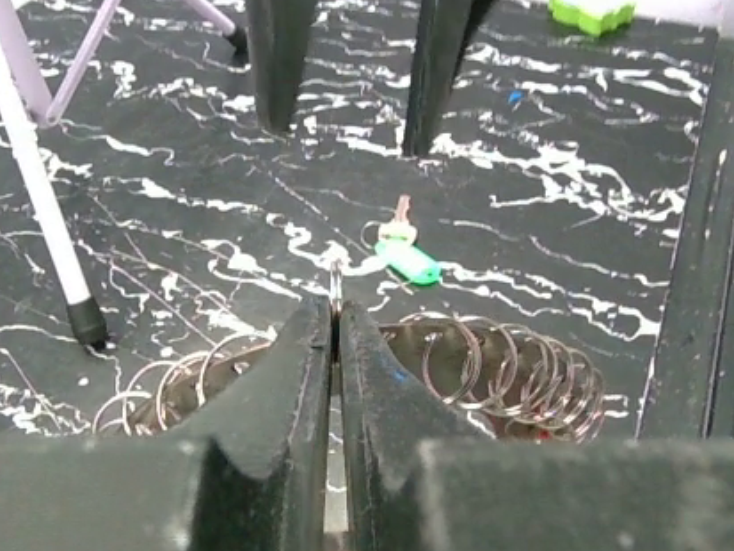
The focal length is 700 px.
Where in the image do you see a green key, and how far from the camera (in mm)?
(407, 262), 446 mm

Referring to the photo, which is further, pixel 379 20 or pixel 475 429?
pixel 379 20

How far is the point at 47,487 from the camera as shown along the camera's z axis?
3.2cm

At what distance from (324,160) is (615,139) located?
0.222 metres

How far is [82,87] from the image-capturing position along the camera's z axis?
2.022 ft

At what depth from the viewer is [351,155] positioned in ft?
1.734

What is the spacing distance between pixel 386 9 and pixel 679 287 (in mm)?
415

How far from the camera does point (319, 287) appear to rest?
44.0cm

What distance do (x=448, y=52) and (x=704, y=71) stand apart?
55.2 cm

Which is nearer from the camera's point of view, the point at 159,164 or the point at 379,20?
the point at 159,164

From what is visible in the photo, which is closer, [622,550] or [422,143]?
[622,550]

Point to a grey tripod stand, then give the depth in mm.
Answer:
(2, 66), 374 mm

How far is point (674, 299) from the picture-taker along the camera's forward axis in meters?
0.424

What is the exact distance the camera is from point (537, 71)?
1.959 ft

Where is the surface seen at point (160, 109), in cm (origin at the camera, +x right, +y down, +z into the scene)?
(-17.8, -14.3, 58.7)

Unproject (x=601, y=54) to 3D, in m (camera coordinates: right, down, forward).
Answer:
(0.209, -0.198, 0.614)

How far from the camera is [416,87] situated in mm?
132

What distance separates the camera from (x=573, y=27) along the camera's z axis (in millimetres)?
649

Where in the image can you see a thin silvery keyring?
(333, 276)

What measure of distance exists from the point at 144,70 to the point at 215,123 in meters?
0.122
